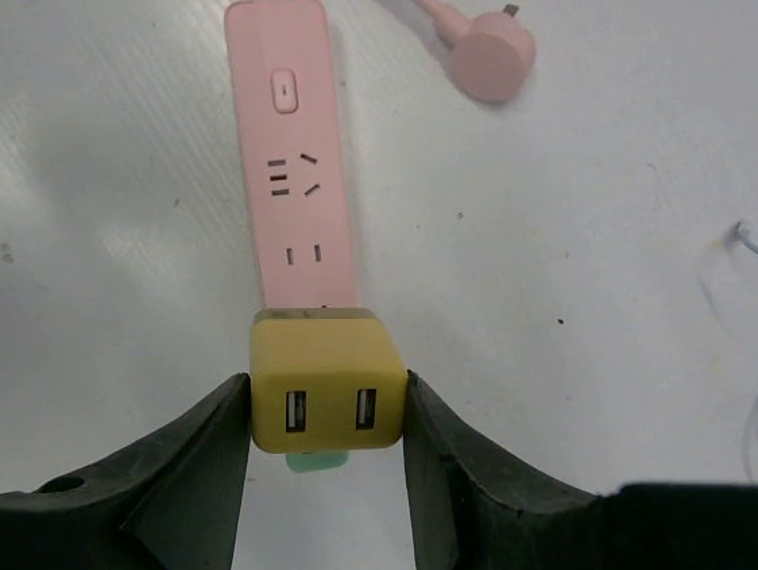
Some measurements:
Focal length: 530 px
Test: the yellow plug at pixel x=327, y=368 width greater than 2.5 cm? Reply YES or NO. YES
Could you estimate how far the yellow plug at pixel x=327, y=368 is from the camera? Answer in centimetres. about 13.2 cm
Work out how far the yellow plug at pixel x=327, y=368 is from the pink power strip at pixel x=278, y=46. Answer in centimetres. about 15.9 cm
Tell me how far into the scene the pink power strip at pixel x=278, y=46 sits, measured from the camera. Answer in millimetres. about 224 mm
